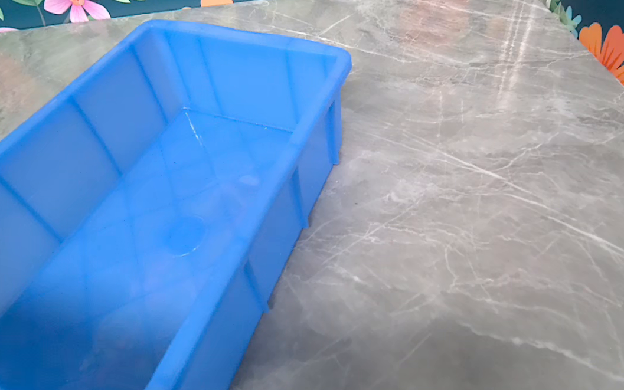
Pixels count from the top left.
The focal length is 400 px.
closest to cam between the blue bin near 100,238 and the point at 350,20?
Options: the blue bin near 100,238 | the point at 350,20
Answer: the blue bin near 100,238
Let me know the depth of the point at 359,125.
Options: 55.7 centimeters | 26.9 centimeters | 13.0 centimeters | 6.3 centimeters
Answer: 26.9 centimeters
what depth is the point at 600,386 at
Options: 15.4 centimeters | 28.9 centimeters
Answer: 15.4 centimeters
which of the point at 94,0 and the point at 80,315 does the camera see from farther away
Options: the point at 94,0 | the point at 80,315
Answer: the point at 94,0
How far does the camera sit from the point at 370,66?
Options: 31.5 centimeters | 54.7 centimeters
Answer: 31.5 centimeters
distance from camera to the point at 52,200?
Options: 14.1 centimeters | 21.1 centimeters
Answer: 21.1 centimeters
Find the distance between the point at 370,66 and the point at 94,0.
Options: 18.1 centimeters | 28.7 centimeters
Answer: 28.7 centimeters
